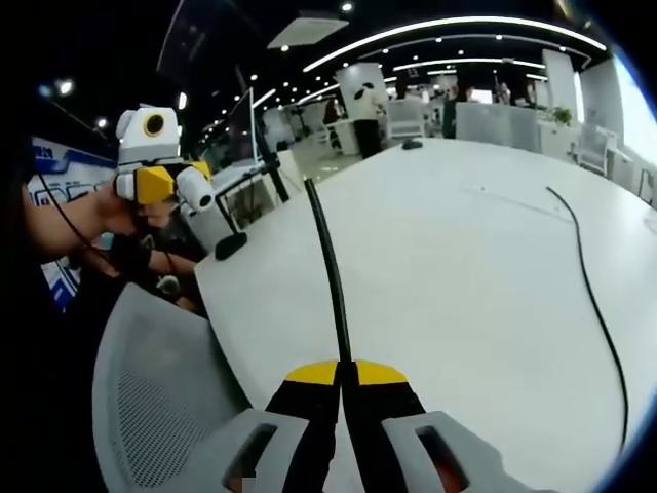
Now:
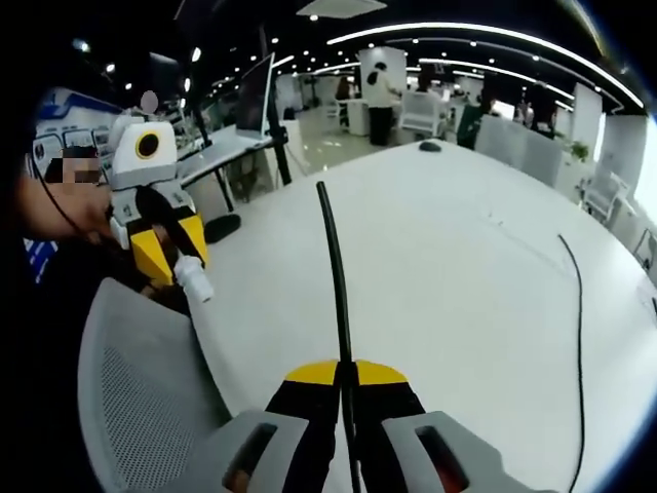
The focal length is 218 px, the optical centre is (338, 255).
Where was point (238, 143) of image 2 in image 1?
[235, 172]
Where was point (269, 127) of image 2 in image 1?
[261, 155]
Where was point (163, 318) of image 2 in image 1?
[182, 322]
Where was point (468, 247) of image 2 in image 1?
[456, 215]
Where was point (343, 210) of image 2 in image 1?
[337, 211]
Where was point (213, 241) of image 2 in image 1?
[222, 258]
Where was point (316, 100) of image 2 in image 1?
[306, 129]
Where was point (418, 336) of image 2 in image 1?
[416, 296]
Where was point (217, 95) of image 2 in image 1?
[209, 139]
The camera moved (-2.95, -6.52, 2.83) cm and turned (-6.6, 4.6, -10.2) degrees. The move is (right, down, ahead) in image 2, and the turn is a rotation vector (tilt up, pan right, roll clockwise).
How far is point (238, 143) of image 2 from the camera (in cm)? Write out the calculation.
Same point in image 1: (235, 172)
Lens distortion: too large to triangulate
Depth by eye: about 51.9 cm
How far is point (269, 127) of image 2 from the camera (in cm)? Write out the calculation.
Same point in image 1: (261, 155)
Lens distortion: too large to triangulate
Depth by eye: about 57.4 cm
